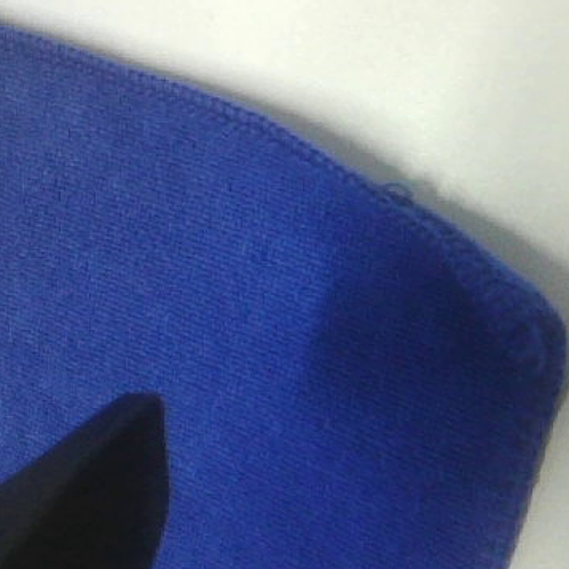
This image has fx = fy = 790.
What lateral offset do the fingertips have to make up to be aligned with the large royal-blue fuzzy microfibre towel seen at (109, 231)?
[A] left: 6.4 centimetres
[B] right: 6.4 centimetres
[A] left: 6.4 centimetres
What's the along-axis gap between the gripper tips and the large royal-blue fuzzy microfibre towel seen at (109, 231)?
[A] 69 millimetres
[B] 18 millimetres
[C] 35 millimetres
[A] 69 millimetres
